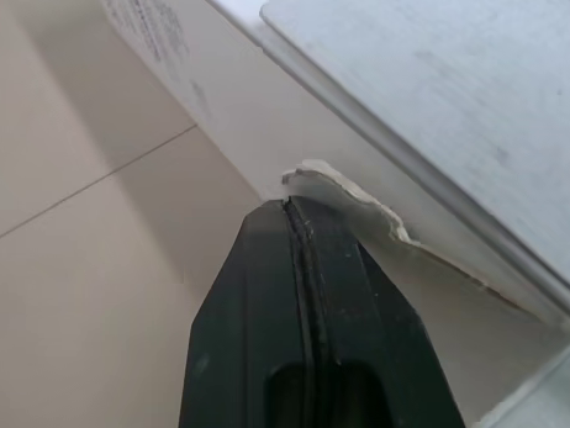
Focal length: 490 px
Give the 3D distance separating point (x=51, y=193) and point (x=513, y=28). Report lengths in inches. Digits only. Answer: 6.7
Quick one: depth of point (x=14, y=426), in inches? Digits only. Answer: 5.5
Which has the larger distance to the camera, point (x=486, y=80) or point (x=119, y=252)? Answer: point (x=119, y=252)
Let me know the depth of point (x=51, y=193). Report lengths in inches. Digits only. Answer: 7.5
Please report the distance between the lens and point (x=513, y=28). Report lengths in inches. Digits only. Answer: 3.8
